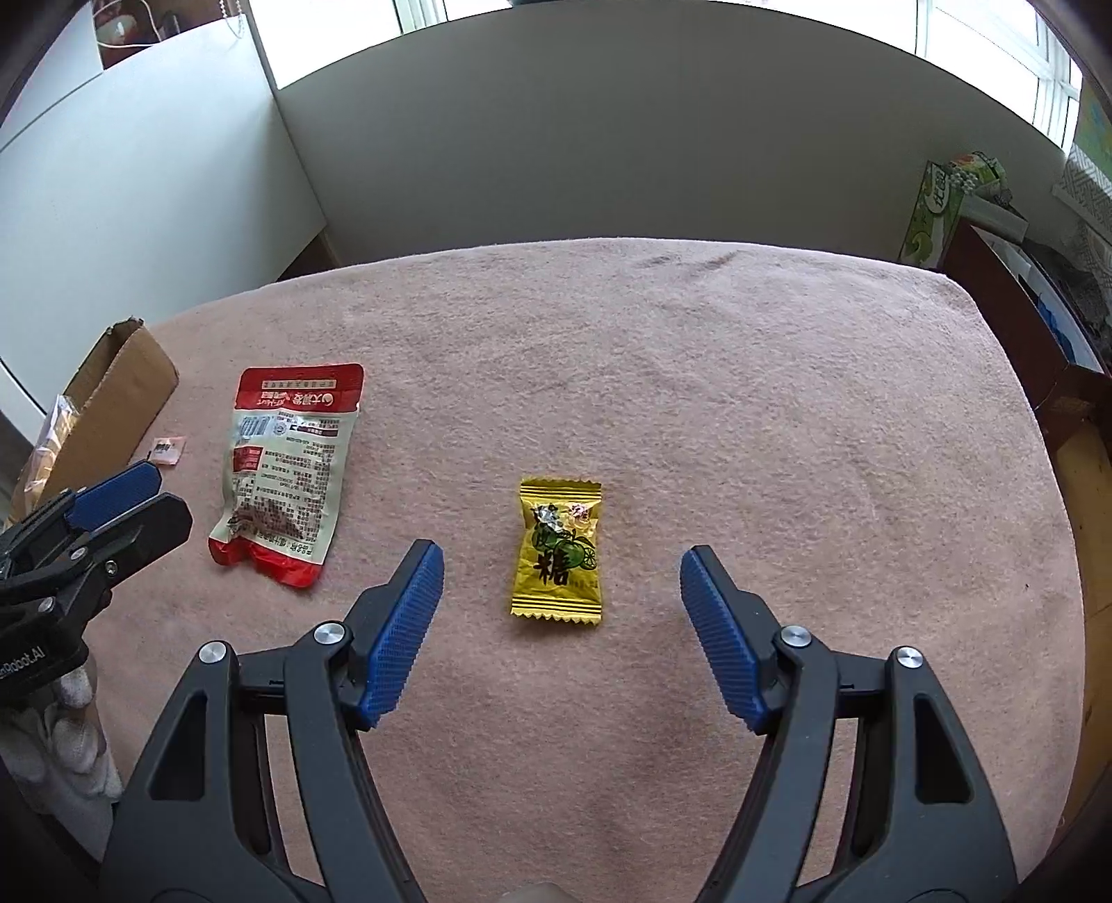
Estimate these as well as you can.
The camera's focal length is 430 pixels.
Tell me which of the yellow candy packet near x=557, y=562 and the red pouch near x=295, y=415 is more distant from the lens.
the red pouch
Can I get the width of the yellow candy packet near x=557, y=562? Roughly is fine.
24 mm
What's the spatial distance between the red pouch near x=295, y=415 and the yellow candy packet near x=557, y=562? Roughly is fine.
134 mm
